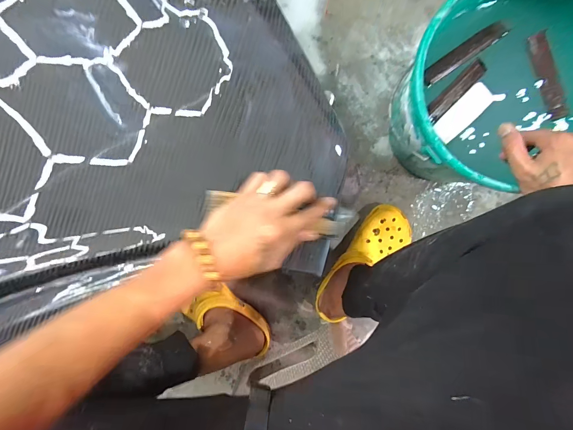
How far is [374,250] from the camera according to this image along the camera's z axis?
1.918 ft

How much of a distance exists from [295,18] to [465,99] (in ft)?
1.285

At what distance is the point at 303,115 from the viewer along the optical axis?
1.191ft

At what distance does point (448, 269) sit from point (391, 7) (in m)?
0.582

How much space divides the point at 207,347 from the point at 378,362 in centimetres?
33.9

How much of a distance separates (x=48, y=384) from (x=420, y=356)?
30.4 centimetres

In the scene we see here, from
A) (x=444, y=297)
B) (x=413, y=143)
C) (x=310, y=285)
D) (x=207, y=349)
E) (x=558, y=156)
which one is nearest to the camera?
(x=444, y=297)

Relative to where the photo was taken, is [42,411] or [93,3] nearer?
[42,411]

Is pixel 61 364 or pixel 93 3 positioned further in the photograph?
pixel 93 3

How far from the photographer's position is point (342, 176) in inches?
14.70

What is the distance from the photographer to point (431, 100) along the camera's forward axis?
1.426 ft

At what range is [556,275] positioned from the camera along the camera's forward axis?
0.766ft

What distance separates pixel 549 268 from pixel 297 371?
411 mm

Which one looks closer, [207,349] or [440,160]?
[440,160]

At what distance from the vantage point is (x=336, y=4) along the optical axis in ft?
2.034

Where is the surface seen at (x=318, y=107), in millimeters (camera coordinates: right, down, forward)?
(39, -130, 366)

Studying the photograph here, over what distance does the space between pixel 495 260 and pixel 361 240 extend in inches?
13.67

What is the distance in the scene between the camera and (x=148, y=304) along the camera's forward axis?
0.275 metres

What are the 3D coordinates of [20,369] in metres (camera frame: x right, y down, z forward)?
(-0.197, 0.115, 0.224)

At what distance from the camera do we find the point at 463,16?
0.414m

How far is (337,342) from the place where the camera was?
56.5cm

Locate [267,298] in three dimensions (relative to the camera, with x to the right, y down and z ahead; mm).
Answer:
(-42, 185, 674)

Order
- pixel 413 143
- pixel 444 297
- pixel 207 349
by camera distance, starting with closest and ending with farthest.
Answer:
pixel 444 297
pixel 413 143
pixel 207 349
